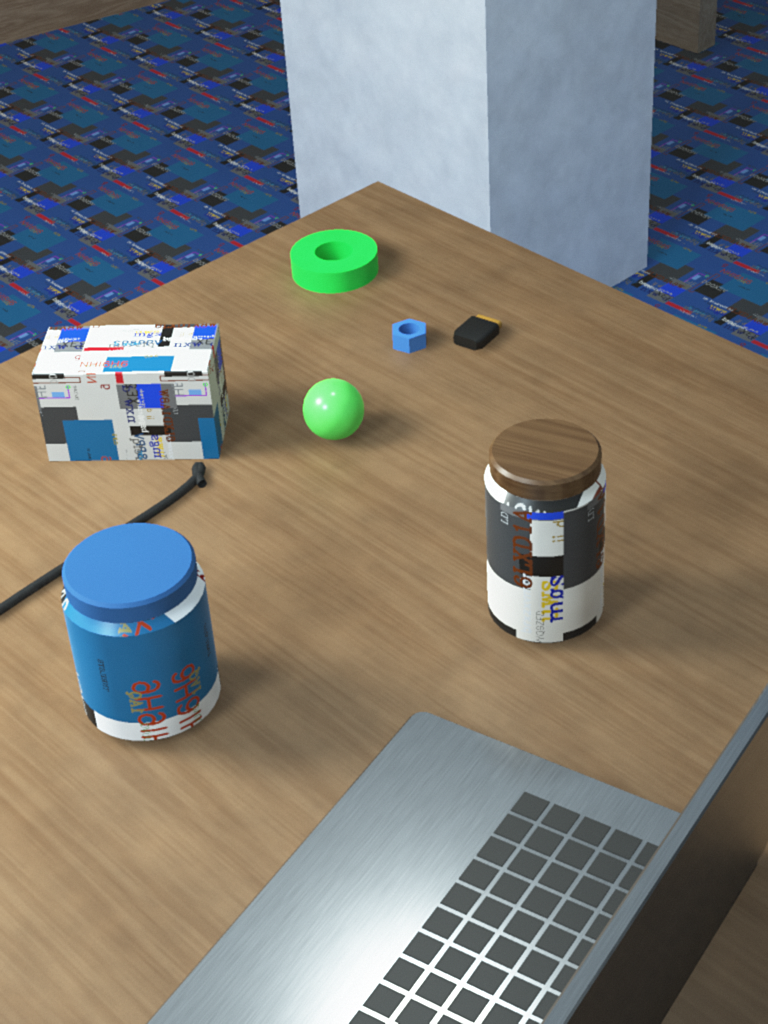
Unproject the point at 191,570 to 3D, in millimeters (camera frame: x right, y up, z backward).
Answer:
(-110, -34, -1052)

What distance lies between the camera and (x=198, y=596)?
1.06 metres

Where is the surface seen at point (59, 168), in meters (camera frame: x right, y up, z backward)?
(-0.579, 0.613, -3.274)

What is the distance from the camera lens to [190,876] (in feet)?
3.32

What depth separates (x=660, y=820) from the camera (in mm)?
1008

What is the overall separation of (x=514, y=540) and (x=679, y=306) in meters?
1.76

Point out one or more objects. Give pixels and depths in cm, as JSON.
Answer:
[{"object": "nut", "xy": [409, 336], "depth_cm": 141.3}, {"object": "jar", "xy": [140, 631], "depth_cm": 103.9}]

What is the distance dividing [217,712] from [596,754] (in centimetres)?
23.0

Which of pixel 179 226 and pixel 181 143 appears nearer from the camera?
pixel 179 226

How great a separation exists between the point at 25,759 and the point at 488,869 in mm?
292

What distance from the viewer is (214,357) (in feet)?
4.28

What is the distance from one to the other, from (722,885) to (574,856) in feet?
0.36

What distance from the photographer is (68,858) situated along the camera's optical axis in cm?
102.6

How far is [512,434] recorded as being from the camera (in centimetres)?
110.6

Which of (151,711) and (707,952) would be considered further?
(151,711)

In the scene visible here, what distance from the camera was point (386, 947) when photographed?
94.9cm

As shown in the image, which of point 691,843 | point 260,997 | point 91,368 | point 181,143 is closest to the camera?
point 691,843

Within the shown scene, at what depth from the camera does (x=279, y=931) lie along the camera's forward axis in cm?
96.2
